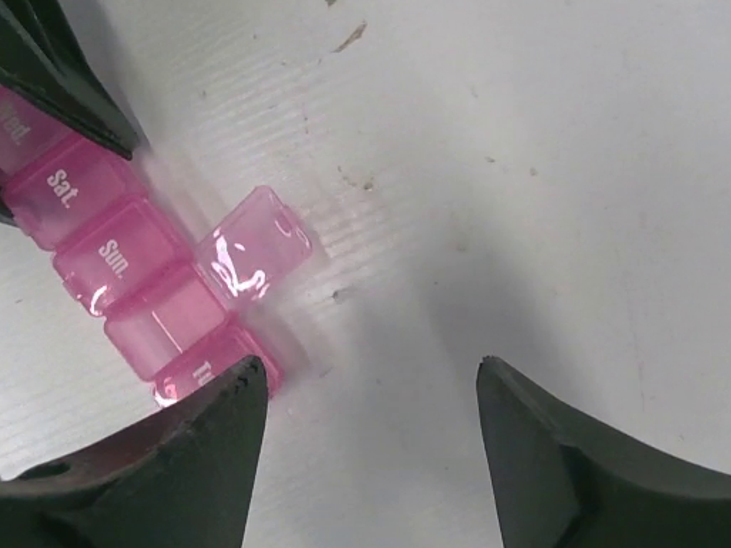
<question>Give me the depth of the surface at (610, 335).</question>
<answer>208 mm</answer>
<question>Give me the depth of the surface at (71, 41).</question>
<answer>193 mm</answer>
<question>Give me the depth of the surface at (409, 362).</question>
<answer>211 mm</answer>
<question>Give me the depth of the surface at (225, 22).</question>
<answer>218 mm</answer>
<question>Give me the depth of the surface at (148, 235).</question>
<answer>194 mm</answer>
<question>Give me the depth of the surface at (714, 205).</question>
<answer>208 mm</answer>
<question>Give the depth of the surface at (54, 431) relative to the camera.</question>
<answer>215 mm</answer>
